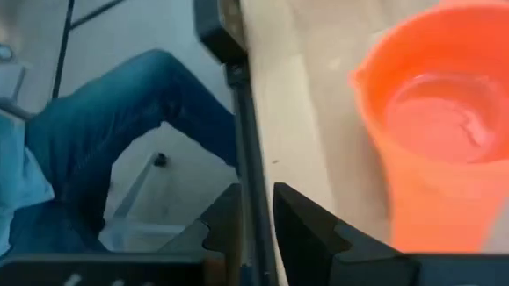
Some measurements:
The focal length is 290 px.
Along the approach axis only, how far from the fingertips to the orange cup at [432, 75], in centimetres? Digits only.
8.1
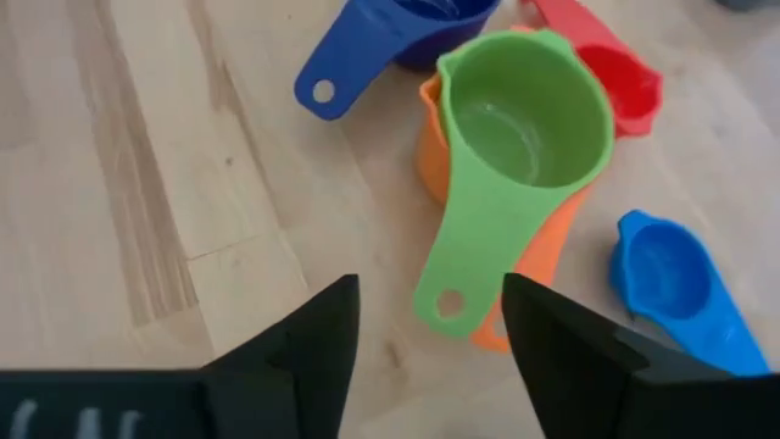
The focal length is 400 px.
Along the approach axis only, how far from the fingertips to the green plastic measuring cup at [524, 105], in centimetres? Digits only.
10.9
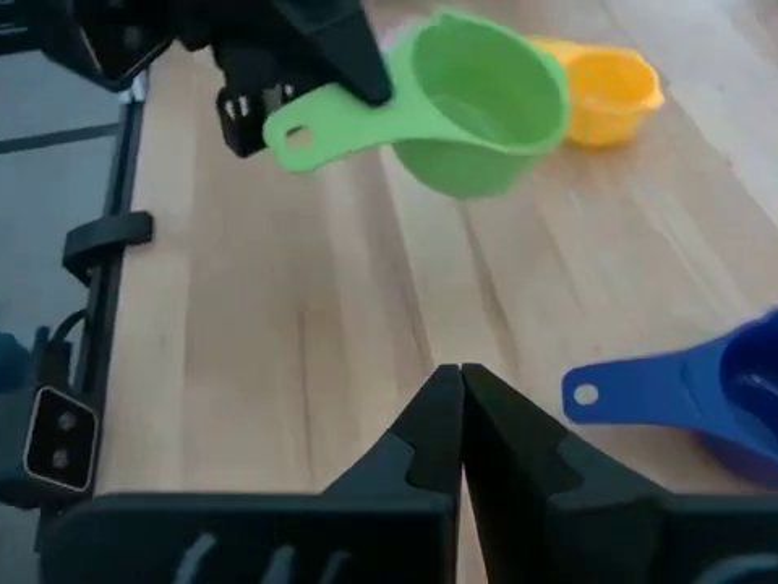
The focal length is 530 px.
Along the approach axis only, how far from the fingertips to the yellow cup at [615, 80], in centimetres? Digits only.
29.4
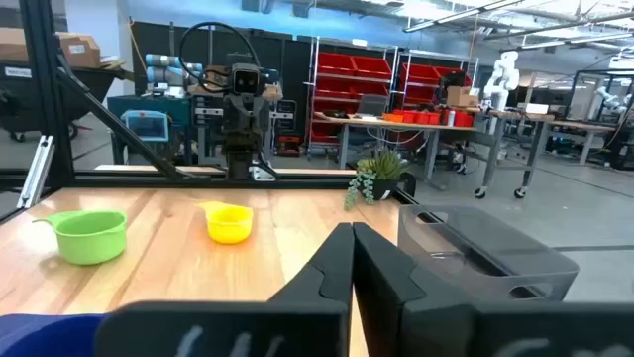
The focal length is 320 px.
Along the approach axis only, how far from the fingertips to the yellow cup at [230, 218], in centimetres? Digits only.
35.9
